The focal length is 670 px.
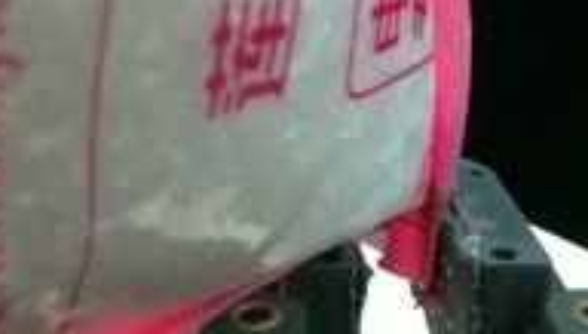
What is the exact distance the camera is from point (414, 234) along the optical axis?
0.09 meters

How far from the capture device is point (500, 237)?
0.08 m

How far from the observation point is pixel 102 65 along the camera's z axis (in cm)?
4.8

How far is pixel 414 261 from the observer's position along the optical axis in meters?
0.09
